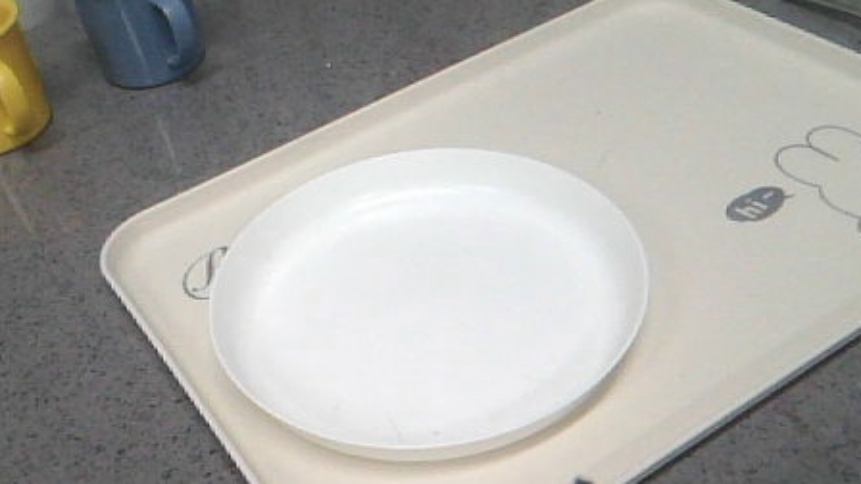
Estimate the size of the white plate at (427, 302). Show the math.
Physical size: about 17.9 cm
Edge pixels: (210, 325), (648, 285)
Apparent size = sqrt((648 - 210)^2 + (325 - 285)^2) = 440 px
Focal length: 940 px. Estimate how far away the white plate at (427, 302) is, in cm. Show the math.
Distance from the camera = focal length * physical size / apparent size = 940 * 17.9 / 440 = 38.2 cm
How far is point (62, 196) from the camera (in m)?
0.513
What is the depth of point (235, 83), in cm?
57.2
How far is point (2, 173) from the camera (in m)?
0.537
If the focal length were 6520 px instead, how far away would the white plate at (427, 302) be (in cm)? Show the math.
Distance from the camera = focal length * physical size / apparent size = 6520 * 17.9 / 440 = 265.2 cm
